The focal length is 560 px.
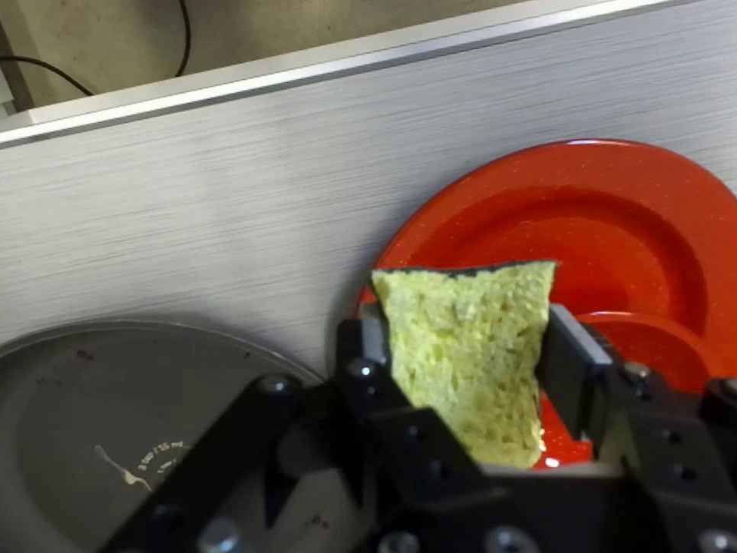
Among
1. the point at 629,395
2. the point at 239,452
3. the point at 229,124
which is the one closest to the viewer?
the point at 239,452

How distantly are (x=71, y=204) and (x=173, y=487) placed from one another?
283mm

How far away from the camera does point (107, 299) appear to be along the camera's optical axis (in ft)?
1.15

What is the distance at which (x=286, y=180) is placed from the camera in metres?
0.33

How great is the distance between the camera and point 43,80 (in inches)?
44.33

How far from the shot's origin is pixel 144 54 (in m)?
1.12

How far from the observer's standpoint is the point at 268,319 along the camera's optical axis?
364mm

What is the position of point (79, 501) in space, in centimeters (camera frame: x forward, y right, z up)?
(41.9, -21.8, -17.0)

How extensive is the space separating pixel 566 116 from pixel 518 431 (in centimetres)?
21.6

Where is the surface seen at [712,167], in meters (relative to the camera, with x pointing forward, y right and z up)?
(0.335, 0.200, 0.063)

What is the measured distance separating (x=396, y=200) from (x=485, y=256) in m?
0.06

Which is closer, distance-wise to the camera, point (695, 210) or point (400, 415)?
point (400, 415)

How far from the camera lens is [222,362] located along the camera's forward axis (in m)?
0.37

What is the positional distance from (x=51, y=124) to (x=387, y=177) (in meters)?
0.19

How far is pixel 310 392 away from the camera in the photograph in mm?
125

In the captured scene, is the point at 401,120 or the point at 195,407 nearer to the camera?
the point at 401,120

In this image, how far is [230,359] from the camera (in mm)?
370

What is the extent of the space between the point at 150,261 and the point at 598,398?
0.28 metres

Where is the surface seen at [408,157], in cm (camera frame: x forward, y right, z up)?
(32.3, 2.3, 6.8)

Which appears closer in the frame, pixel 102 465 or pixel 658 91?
pixel 658 91

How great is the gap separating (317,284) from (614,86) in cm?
20.4

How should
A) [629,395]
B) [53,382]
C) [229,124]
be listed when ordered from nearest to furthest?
[629,395] < [229,124] < [53,382]

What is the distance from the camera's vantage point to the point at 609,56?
30.6 centimetres
